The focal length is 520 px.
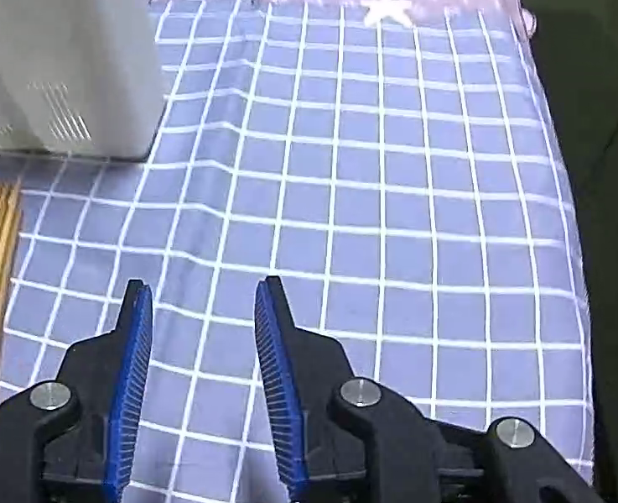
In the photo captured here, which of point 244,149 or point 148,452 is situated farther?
point 244,149

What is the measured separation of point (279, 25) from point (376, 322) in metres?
0.217

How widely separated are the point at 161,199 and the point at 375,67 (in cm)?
15.9

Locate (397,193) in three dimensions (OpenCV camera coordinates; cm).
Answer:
(4.6, -2.9, 26.8)

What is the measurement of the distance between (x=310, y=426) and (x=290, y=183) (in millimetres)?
200

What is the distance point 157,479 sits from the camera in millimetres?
197

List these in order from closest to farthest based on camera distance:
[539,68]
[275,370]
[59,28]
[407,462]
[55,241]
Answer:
[407,462], [275,370], [59,28], [55,241], [539,68]

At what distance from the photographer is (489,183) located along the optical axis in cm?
27.1

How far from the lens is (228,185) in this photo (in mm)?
268

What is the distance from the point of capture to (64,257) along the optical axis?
24.4 centimetres

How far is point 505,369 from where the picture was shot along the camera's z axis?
22.3 centimetres

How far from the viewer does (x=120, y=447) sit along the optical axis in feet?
0.240

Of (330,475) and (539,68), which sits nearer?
(330,475)

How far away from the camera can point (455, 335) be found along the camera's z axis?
231 millimetres

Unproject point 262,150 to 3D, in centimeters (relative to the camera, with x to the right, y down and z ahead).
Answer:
(-2.5, -5.5, 28.0)

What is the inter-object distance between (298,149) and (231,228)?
0.201 ft

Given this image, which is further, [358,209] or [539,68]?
[539,68]

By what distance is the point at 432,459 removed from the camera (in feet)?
0.240

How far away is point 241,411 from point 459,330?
0.341 ft

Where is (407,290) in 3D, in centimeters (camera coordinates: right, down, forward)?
(4.7, 1.9, 24.2)

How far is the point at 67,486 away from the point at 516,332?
0.702ft

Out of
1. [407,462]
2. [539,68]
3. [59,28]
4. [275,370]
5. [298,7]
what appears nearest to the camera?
[407,462]

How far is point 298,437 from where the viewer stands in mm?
79
